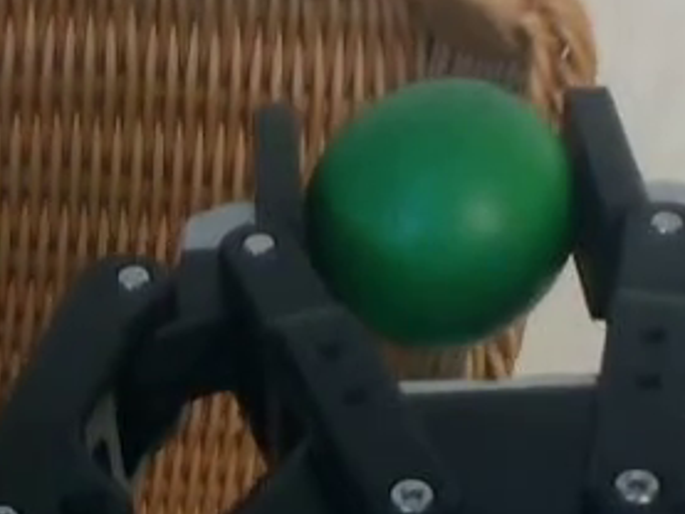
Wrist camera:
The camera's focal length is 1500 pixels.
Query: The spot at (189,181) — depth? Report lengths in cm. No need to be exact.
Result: 41
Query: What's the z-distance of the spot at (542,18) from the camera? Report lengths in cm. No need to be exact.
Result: 34
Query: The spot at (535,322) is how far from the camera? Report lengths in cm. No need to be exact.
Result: 45
